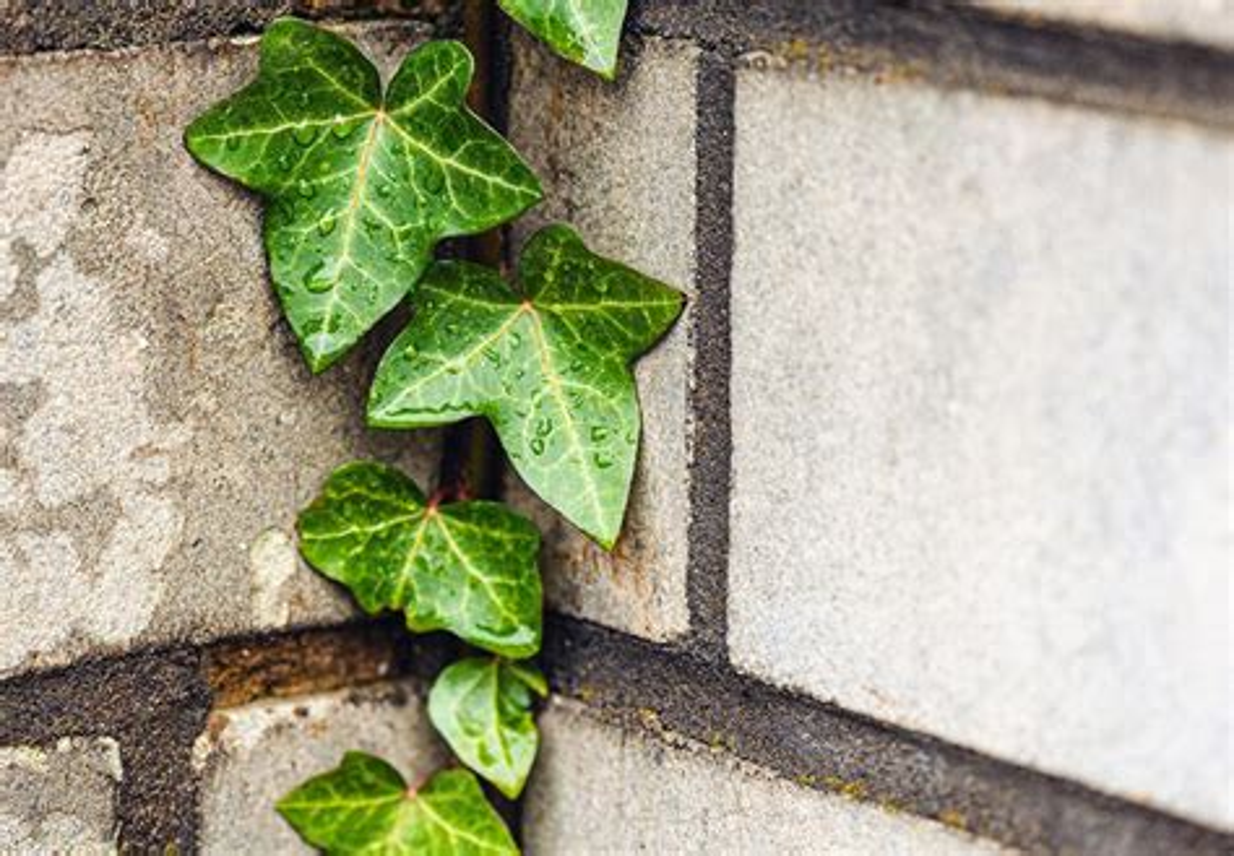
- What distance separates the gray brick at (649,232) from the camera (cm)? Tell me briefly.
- 48.9 centimetres.
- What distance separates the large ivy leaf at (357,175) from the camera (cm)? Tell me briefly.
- 48.4 centimetres.
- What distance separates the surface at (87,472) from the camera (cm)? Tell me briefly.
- 48.8 centimetres.
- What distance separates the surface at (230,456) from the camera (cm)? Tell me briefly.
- 50.3 centimetres.
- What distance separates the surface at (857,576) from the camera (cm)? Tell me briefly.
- 45.9 centimetres.
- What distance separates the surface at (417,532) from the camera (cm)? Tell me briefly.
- 51.0 centimetres.
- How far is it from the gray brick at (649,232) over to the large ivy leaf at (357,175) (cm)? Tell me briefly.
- Around 4.8 centimetres, point to point.
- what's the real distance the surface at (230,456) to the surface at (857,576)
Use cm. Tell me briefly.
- It comes to 11.2 centimetres.
